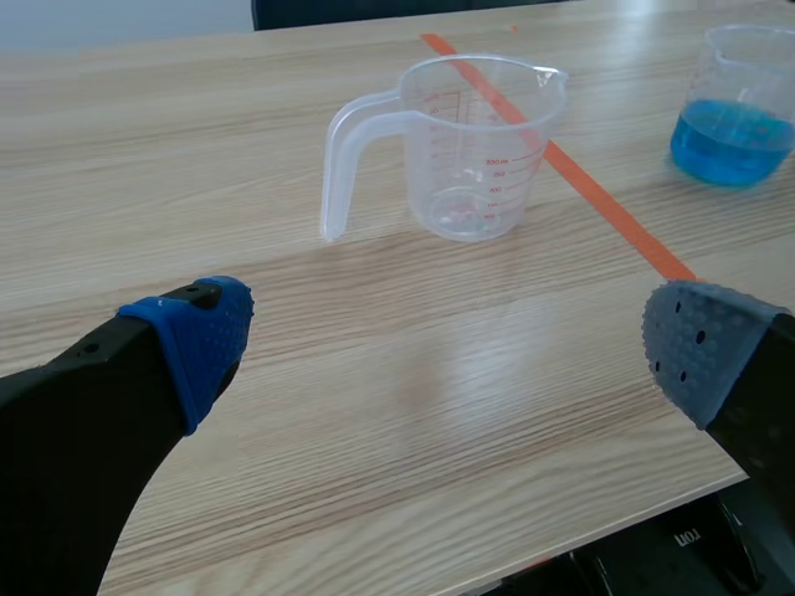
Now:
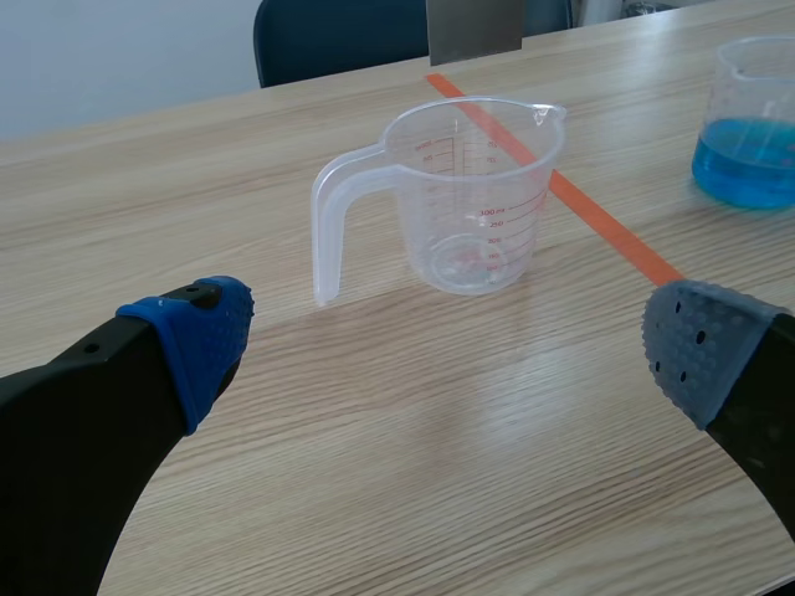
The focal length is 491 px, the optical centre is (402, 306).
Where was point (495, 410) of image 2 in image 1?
[486, 341]
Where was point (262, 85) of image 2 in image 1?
[256, 27]
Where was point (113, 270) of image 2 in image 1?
[116, 197]
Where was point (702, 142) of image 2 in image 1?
[682, 119]
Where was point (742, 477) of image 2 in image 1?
hidden
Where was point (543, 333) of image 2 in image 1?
[530, 279]
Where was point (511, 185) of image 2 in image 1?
[517, 138]
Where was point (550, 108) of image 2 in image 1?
[554, 72]
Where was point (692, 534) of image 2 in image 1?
[648, 446]
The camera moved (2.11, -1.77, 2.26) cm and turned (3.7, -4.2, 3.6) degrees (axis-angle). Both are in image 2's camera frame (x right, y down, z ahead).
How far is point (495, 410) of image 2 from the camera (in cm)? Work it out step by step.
Same point in image 1: (486, 341)
Lens distortion: small
Without the rotation = (486, 341) rotated by (-3.7, 4.2, -3.6) degrees = (527, 367)
Disparity in y = 367 - 410 = -43 px
Pixels from centre = 367 - 306 = 61 px
Depth = (focal length · move down - pixels from centre · move ahead) / disparity = (491 · (-1.77) - 61 · 2.26) / (-43) = (-869.07 - 137.86) / (-43) = -1006.93 / (-43) = 23.4 cm
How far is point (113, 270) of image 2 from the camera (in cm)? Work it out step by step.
Same point in image 1: (116, 197)
Lens distortion: small
Without the rotation = (116, 197) rotated by (-3.7, 4.2, -3.6) degrees = (160, 249)
Disparity in x = 160 - 113 = 47 px
Pixels from centre = 160 - 402 = -242 px
Depth = (focal length · move right - pixels from centre · move ahead) / disparity = (491 · 2.11 - (-242) · 2.26) / 47 = (1036.01 - (-546.92)) / 47 = 1582.93 / 47 = 33.7 cm
